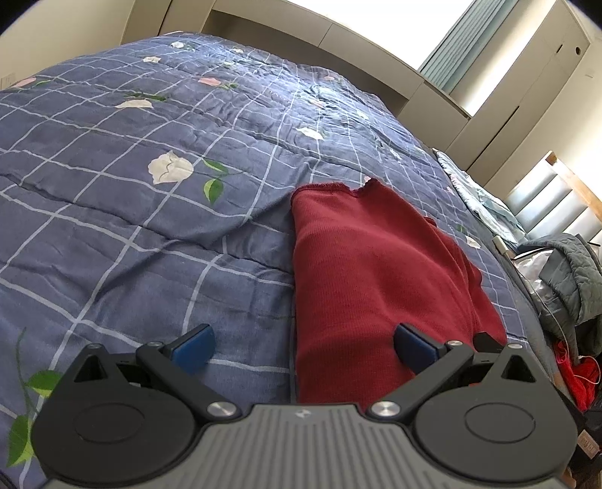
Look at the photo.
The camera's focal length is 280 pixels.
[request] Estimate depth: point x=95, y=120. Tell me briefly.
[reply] The photo places point x=95, y=120 at a depth of 218 mm.
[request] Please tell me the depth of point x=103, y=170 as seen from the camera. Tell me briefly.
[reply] The range from the camera to point x=103, y=170 is 184 mm.
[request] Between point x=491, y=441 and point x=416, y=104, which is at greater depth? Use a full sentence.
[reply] From the camera's viewpoint, the farther of point x=491, y=441 and point x=416, y=104 is point x=416, y=104.
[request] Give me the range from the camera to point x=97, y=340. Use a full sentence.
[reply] The estimated depth of point x=97, y=340 from the camera is 118 mm.
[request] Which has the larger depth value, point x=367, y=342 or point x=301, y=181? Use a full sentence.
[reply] Between point x=367, y=342 and point x=301, y=181, the object deeper in the scene is point x=301, y=181.
